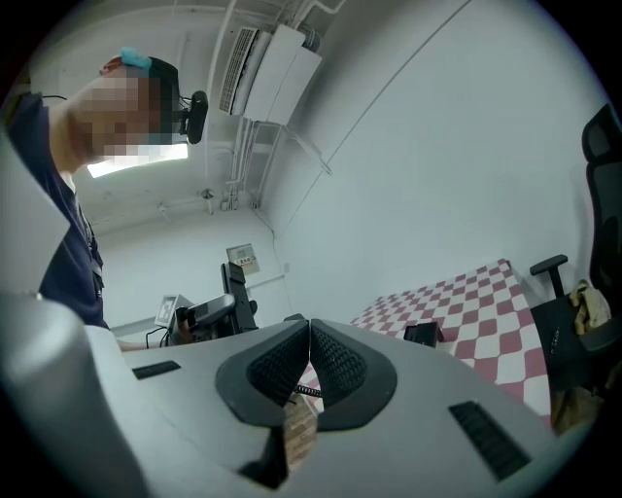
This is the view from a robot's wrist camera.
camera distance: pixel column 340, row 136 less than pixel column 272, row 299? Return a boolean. true
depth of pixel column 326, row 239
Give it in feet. 5.4 ft
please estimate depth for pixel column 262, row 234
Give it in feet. 8.9 ft
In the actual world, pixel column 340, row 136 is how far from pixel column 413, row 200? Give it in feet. 2.9 ft
